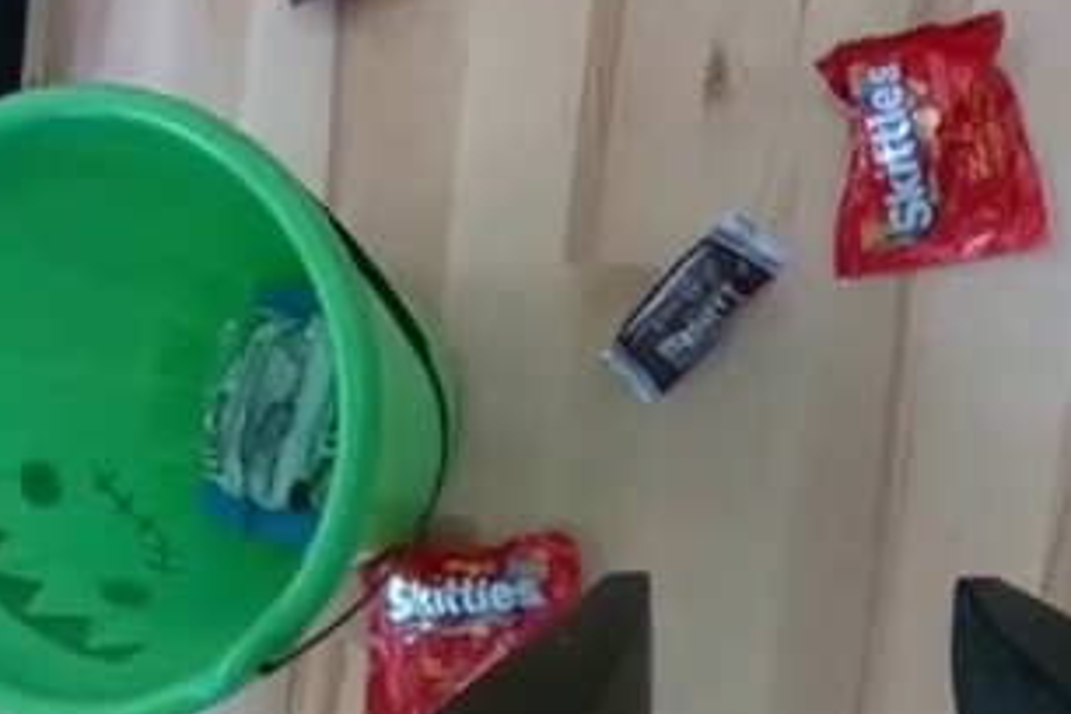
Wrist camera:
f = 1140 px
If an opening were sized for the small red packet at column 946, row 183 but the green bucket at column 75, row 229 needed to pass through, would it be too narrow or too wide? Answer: Too narrow
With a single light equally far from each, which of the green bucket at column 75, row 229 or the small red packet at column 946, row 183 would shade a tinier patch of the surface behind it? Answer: The small red packet
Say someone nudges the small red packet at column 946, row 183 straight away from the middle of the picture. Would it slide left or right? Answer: Right
